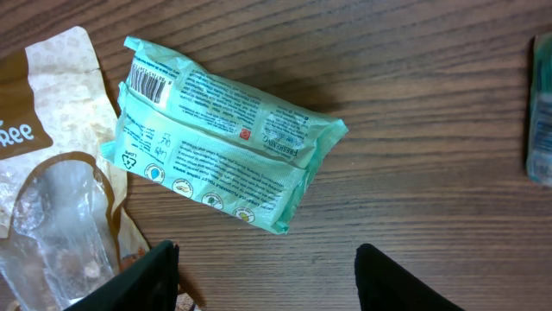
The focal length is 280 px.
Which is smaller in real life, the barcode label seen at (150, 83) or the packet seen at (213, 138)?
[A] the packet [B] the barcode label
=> B
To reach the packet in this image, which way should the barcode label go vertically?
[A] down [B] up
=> A
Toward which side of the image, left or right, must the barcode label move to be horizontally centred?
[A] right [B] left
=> A
